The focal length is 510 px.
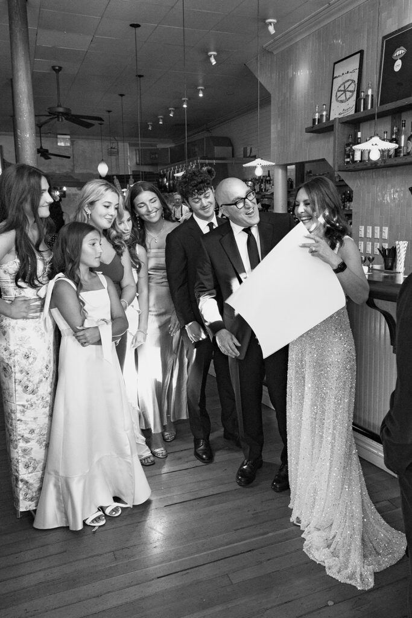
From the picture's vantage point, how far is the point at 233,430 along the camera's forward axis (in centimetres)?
364

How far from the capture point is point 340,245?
2.30m

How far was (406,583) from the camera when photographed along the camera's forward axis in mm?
2133

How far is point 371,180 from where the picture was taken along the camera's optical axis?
19.9ft

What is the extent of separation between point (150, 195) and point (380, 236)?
3629 mm

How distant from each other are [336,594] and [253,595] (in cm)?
34

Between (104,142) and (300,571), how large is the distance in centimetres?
1645

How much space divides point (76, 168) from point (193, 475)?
15128mm

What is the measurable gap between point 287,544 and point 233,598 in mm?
442

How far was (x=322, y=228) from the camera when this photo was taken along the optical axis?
2365 millimetres

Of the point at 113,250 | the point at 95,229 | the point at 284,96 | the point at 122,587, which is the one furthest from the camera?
the point at 284,96

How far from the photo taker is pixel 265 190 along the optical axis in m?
10.2

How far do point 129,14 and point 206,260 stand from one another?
15.8 feet

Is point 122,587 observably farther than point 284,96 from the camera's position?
No

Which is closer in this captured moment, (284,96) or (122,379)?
(122,379)

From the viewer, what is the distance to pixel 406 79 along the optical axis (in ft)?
17.1

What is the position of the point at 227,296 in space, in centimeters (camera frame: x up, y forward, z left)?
(7, 288, -12)

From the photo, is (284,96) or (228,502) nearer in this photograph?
(228,502)

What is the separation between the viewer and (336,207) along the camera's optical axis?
2.40 meters

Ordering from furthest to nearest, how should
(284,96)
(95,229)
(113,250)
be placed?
(284,96)
(113,250)
(95,229)

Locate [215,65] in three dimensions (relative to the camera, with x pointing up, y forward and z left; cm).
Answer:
(401, 835, -15)

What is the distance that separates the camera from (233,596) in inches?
83.4

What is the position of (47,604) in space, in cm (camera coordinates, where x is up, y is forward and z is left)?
(-123, 211, 66)
